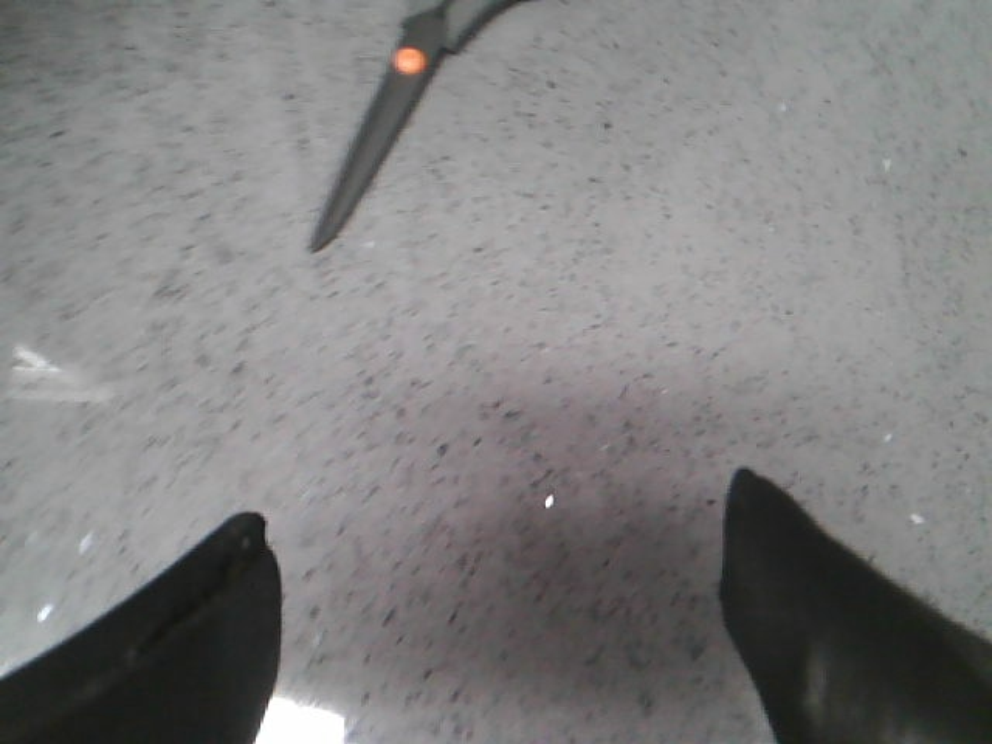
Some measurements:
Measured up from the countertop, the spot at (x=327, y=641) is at 0.0in.
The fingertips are 5.2in off the countertop.
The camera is 9.9in above the countertop.
